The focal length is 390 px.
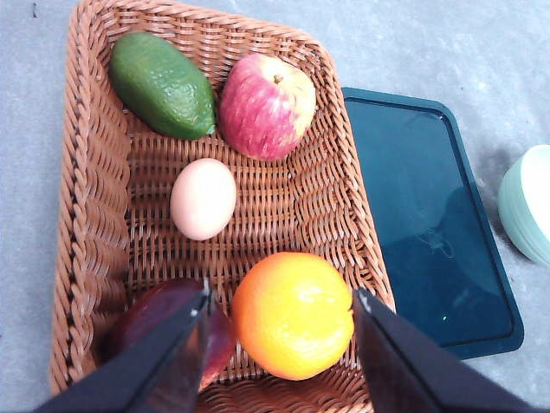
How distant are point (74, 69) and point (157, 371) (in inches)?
8.78

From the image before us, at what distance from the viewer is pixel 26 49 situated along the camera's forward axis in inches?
12.10

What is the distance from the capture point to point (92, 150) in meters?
0.237

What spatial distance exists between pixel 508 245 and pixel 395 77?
225mm

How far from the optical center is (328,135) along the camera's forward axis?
12.38 inches

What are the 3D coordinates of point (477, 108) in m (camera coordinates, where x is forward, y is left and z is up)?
(0.491, -0.255, 0.124)

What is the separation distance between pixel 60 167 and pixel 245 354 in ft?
0.602

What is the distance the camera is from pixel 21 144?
279 mm

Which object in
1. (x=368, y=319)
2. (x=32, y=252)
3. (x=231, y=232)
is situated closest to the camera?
(x=368, y=319)

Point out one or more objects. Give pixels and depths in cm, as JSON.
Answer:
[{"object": "egg", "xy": [203, 198], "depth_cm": 25.7}, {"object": "dark red fruit", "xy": [152, 311], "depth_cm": 20.5}, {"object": "avocado", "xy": [161, 83], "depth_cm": 26.6}, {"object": "basket", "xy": [94, 172], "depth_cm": 23.6}, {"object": "red apple", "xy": [265, 106], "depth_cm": 27.0}]

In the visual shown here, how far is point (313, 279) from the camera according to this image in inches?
9.38

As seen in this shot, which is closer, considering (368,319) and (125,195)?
(368,319)

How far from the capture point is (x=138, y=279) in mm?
262

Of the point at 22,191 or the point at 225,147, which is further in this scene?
the point at 225,147

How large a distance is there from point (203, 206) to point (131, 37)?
0.411 ft

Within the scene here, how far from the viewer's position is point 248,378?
0.264 m

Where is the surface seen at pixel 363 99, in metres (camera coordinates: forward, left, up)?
(0.411, -0.093, 0.112)

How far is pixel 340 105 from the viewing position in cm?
31.8
